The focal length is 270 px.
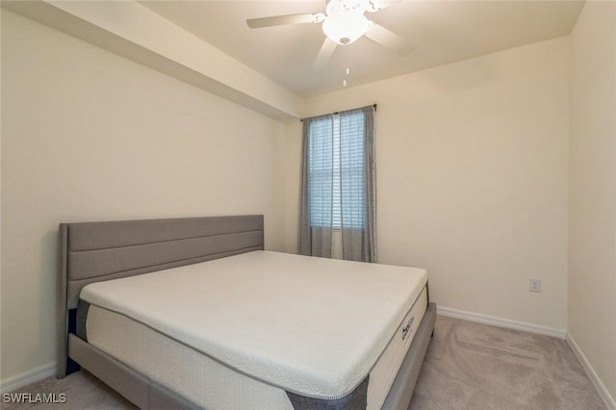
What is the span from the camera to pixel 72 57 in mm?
1882

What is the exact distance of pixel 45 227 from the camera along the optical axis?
1.76 meters

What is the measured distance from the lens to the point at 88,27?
179 cm

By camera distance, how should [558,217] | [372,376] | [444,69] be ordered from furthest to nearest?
[444,69]
[558,217]
[372,376]

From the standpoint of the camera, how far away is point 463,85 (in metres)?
2.72

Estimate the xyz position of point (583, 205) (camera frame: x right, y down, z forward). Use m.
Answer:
(2.02, 0.00, 1.94)

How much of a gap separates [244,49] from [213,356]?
2608 millimetres

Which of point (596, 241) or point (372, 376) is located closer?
point (372, 376)

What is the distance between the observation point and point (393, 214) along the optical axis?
122 inches

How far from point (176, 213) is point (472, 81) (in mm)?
3197

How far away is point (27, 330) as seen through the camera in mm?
1706

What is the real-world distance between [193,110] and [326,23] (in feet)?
5.54

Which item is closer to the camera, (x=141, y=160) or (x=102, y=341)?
(x=102, y=341)

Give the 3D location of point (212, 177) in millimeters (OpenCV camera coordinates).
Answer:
(-1040, -298, 2887)

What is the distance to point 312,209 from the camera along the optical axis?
142 inches

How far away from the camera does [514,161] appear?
8.14 ft

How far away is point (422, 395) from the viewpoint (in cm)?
159

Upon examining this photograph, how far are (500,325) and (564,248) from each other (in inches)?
35.1

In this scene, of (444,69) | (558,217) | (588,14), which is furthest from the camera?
(444,69)

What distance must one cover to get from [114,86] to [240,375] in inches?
90.5

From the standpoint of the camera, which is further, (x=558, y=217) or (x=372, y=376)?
(x=558, y=217)

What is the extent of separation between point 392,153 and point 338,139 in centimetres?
71

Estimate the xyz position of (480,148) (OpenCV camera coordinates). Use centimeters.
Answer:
(171, -56, 263)
